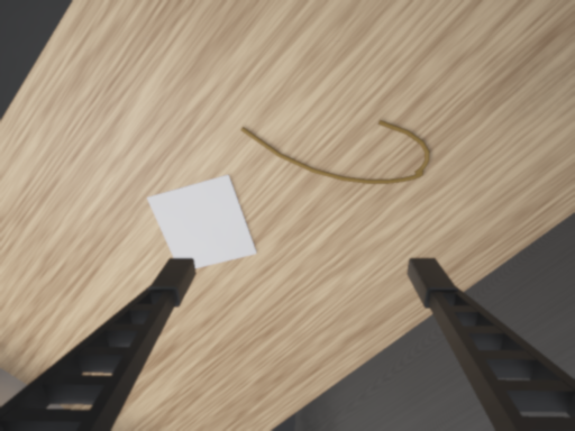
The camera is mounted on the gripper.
Question: Compared to the tile @ (203, 222), how much farther from the lens is pixel (79, 326) (inches)?
Answer: 2.8in

Question: Compared to pixel (252, 274), how much farther from the lens is pixel (268, 390) (inches)?
Answer: 2.7in

Question: What's the z-distance of pixel (147, 89) from the camera (inches)?
Answer: 14.7in

